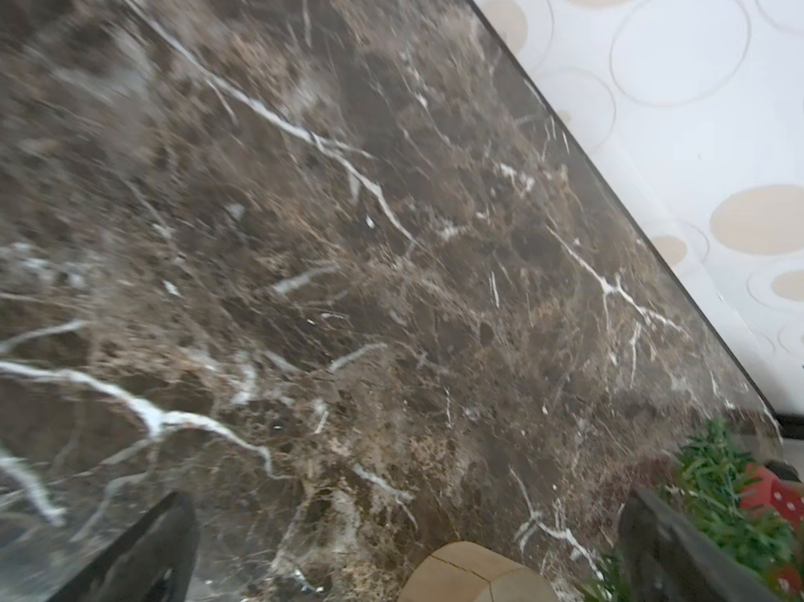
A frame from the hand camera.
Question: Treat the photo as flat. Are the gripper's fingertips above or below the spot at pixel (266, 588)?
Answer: The gripper's fingertips appear above the spot at pixel (266, 588) in the photo.

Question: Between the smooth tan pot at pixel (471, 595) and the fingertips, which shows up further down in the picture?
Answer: In the picture, the smooth tan pot at pixel (471, 595) appears further down.

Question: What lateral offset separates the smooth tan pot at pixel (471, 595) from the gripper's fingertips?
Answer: Something like 1.4 in right.

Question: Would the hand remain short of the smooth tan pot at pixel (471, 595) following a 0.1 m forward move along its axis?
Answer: no

